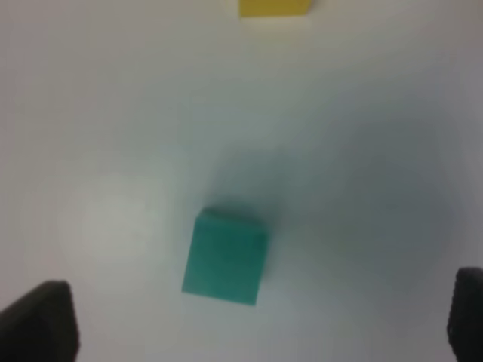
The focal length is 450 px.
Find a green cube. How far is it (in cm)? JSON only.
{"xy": [226, 257], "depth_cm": 23.7}
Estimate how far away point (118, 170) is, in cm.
27.0
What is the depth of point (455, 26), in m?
0.274
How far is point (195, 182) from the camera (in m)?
0.271
